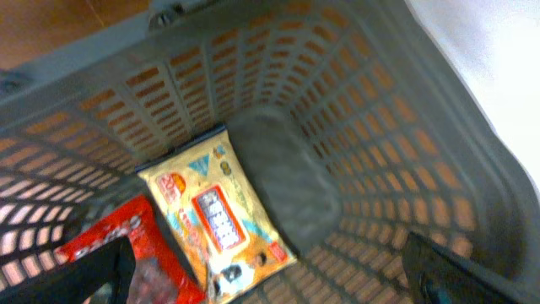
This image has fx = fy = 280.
- approx. length of the red label located at [213, 208]: 8.3 centimeters
- the red label located at [213, 208] width: 3.9 centimeters
- the grey basket located at [375, 160]–the red label located at [213, 208] distance: 21.5 centimeters
